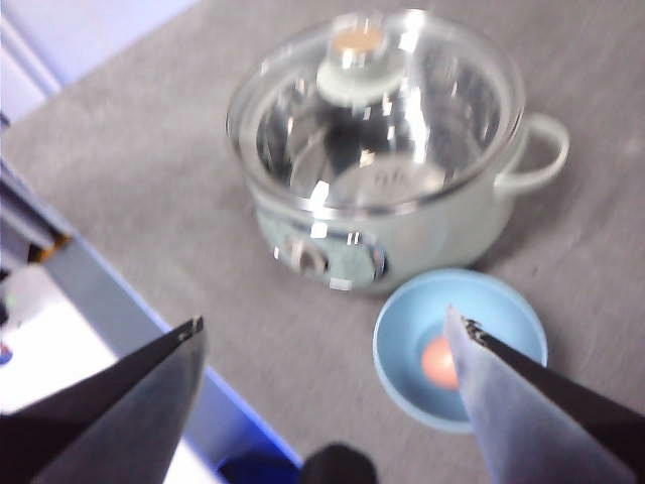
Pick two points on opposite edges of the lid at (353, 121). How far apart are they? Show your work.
True span: about 23.0 cm
Endpoints: (245, 168), (506, 56)
Apparent span = sqrt((506 - 245)^2 + (168 - 56)^2) = 284 px
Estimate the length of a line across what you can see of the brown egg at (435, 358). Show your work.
True span: about 3.5 cm
Endpoints: (432, 341), (442, 387)
Apparent span = sqrt((442 - 432)^2 + (387 - 341)^2) = 47 px
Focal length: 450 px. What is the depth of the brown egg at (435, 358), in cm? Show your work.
Distance = focal length * true span / apparent span = 450 * 3.5 / 47 = 33.5 cm
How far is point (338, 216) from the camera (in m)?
0.321
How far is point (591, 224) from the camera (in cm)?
42.6
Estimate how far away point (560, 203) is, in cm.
44.5
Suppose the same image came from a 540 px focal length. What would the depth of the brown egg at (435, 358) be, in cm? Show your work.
Distance = focal length * true span / apparent span = 540 * 3.5 / 47 = 40.2 cm
